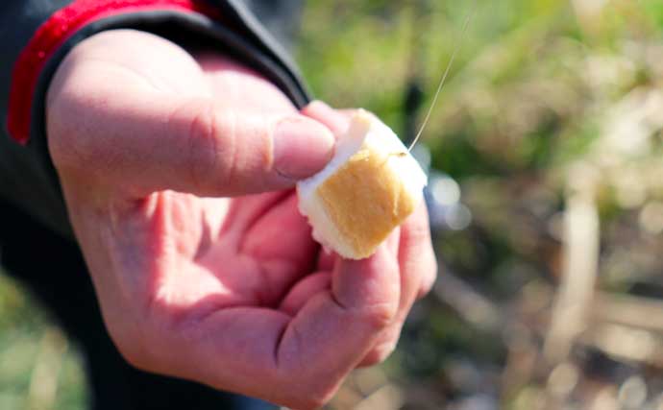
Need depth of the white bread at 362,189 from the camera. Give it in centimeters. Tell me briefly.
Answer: Approximately 27.0 cm.
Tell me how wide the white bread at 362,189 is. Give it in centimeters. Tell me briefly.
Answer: My estimate is 2.2 cm.
